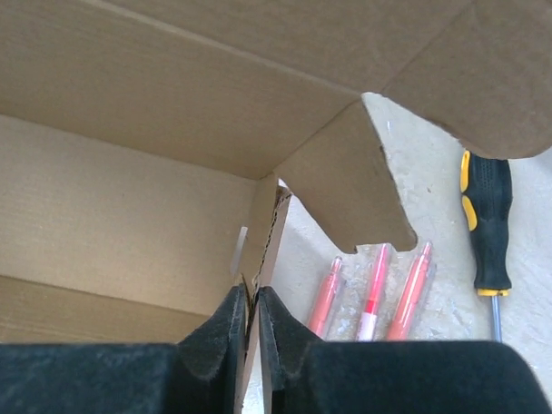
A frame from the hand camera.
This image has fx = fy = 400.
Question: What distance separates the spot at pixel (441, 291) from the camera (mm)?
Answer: 262 millimetres

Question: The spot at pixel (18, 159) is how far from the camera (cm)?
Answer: 21.4 centimetres

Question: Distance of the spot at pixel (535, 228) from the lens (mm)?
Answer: 273 millimetres

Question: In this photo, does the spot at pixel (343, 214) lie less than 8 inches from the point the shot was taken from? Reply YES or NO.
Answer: YES

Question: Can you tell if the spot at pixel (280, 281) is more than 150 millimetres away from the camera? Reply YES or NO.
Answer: YES

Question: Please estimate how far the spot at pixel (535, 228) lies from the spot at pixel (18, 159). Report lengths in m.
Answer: 0.329 metres

